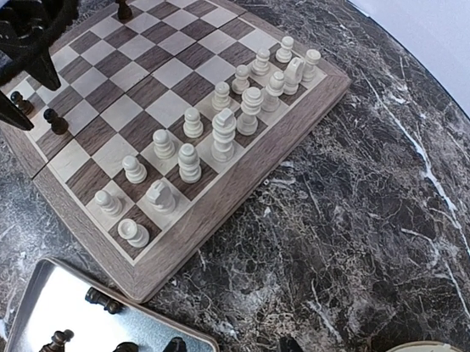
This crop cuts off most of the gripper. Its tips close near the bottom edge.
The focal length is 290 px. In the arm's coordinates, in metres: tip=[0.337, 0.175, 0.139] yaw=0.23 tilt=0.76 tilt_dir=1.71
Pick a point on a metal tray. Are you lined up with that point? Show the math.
Metal tray: pixel (53, 304)
Going straight down, the gripper lands at: (219, 320)
Offset right in the picture ≈ -0.142 m
Offset up in the picture ≈ 0.002 m
Picture right, in the arm's axes = (cos(yaw), sin(yaw)) = (cos(0.23), sin(0.23)) = (0.974, 0.228)
Picture up, in the arm's axes = (-sin(yaw), cos(yaw)) = (-0.228, 0.974)
Move = offset right × picture right + offset up × picture up = -0.142 × (0.974, 0.228) + 0.002 × (-0.228, 0.974) = (-0.139, -0.030) m
New position = tip + move = (0.337, 0.175) + (-0.139, -0.030) = (0.198, 0.145) m
Length of the move = √((-0.139)² + (-0.030)²) = 0.142 m
Lined up (within 0.02 m)? 0.142 ≥ 0.02, so no
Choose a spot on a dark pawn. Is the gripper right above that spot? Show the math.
Dark pawn: pixel (58, 124)
Going straight down, the gripper lands at: (219, 320)
Offset right in the picture ≈ -0.144 m
Offset up in the picture ≈ 0.153 m
Picture right, in the arm's axes = (cos(yaw), sin(yaw)) = (cos(0.23), sin(0.23)) = (0.974, 0.228)
Picture up, in the arm's axes = (-sin(yaw), cos(yaw)) = (-0.228, 0.974)
Move = offset right × picture right + offset up × picture up = -0.144 × (0.974, 0.228) + 0.153 × (-0.228, 0.974) = (-0.175, 0.116) m
New position = tip + move = (0.337, 0.175) + (-0.175, 0.116) = (0.162, 0.291) m
Length of the move = √((-0.175)² + 0.116²) = 0.210 m
Lined up (within 0.02 m)? 0.210 ≥ 0.02, so no
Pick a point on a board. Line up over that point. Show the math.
Board: pixel (132, 75)
Going straight down, the gripper lands at: (219, 320)
Offset right in the picture ≈ -0.087 m
Offset up in the picture ≈ 0.213 m
Picture right, in the arm's axes = (cos(yaw), sin(yaw)) = (cos(0.23), sin(0.23)) = (0.974, 0.228)
Picture up, in the arm's axes = (-sin(yaw), cos(yaw)) = (-0.228, 0.974)
Move = offset right × picture right + offset up × picture up = -0.087 × (0.974, 0.228) + 0.213 × (-0.228, 0.974) = (-0.133, 0.188) m
New position = tip + move = (0.337, 0.175) + (-0.133, 0.188) = (0.204, 0.363) m
Length of the move = √((-0.133)² + 0.188²) = 0.230 m
Lined up to begin with (within 0.02 m)? 0.230 ≥ 0.02, so no
